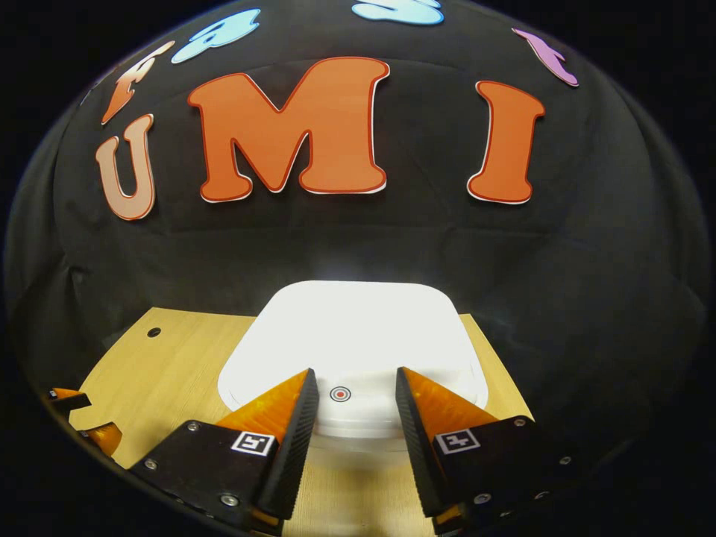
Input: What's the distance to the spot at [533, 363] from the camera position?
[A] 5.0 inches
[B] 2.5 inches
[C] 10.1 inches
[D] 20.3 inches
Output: [D]
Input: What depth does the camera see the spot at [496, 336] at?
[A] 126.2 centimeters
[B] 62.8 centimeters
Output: [B]
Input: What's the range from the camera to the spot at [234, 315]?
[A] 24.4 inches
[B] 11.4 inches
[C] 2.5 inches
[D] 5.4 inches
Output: [A]
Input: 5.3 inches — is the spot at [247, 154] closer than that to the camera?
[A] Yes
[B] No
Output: [B]
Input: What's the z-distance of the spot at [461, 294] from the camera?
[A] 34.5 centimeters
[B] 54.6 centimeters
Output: [B]
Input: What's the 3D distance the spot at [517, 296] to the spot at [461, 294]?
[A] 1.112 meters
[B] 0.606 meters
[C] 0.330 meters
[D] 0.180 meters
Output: [D]
